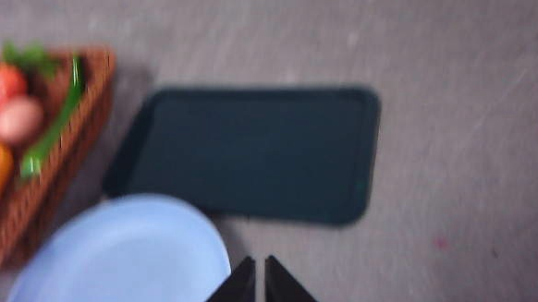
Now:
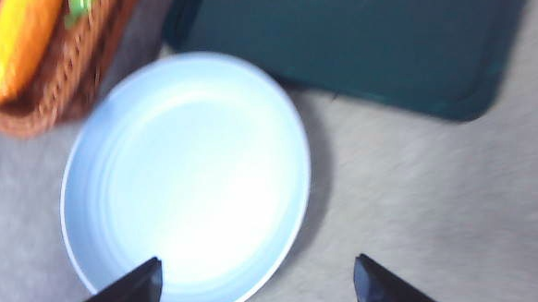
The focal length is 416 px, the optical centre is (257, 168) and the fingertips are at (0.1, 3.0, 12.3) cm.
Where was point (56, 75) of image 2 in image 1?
[1, 228]
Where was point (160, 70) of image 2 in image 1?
[100, 215]
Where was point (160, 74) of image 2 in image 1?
[100, 218]
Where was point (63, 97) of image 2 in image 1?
[10, 243]
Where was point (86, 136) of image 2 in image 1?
[27, 278]
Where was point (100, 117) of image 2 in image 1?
[41, 260]
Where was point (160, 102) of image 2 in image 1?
[98, 242]
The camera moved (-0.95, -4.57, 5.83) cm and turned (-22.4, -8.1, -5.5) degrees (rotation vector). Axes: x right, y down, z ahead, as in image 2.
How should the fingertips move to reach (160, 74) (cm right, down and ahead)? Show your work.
In image 1: (100, 218)
Lens distortion: small
Without the rotation = (100, 218) rotated by (22.4, 8.1, 5.5) degrees = (164, 41)
Parallax in y = 41 - 74 = -33 px
Pixels from centre = 41 - 168 = -127 px
Depth = (focal length * move down - pixels from centre * move ahead) / parallax = (416 * (-4.57) - (-127) * 5.83) / (-33) = (-1901.12 - (-740.41)) / (-33) = -1160.71 / (-33) = 35.2 cm
Right of the camera = (x - centre x) * depth / focal length = (160 - 257) * 35.2 / 416 = -8.2 cm
Down from the camera = (y - centre y) * depth / focal length = (74 - 168) * 35.2 / 416 = -8.0 cm
Offset = (right, down, depth) - fingertips = (-8.2, -8.0, 35.2) - (0.1, 3.0, 12.3) = (-8.3, -11.0, 22.9) cm
Would closing now pinch that exact spot? no
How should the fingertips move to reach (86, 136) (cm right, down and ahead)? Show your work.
In image 1: (27, 278)
Lens distortion: small
Without the rotation = (27, 278) rotated by (22.4, 8.1, 5.5) degrees = (101, 93)
Parallax in y = 93 - 136 = -43 px
Pixels from centre = 93 - 168 = -75 px
Depth = (focal length * move down - pixels from centre * move ahead) / parallax = (416 * (-4.57) - (-75) * 5.83) / (-43) = (-1901.12 - (-437.25)) / (-43) = -1463.87 / (-43) = 34.0 cm
Right of the camera = (x - centre x) * depth / focal length = (86 - 257) * 34.0 / 416 = -14.0 cm
Down from the camera = (y - centre y) * depth / focal length = (136 - 168) * 34.0 / 416 = -2.6 cm
Offset = (right, down, depth) - fingertips = (-14.0, -2.6, 34.0) - (0.1, 3.0, 12.3) = (-14.1, -5.6, 21.7) cm
Would closing now pinch that exact spot? no
